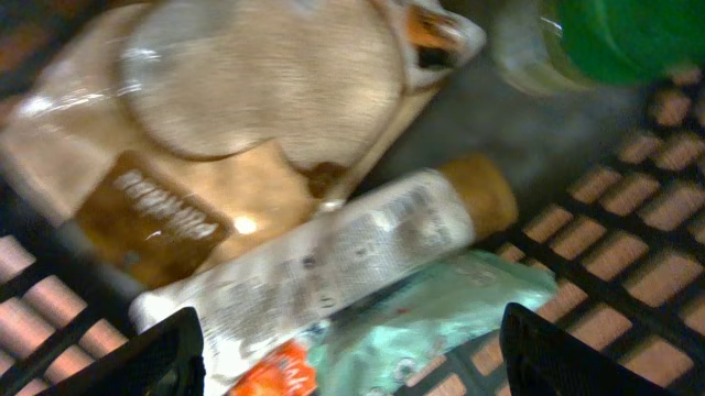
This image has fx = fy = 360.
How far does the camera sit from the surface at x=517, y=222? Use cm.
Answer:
23.4 cm
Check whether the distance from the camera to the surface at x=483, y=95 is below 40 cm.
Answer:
yes
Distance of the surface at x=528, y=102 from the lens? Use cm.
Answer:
22.2 cm
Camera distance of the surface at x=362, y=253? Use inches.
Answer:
7.1 in
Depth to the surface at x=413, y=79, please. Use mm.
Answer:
198 mm
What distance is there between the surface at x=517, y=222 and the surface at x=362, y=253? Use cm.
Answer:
11.6 cm
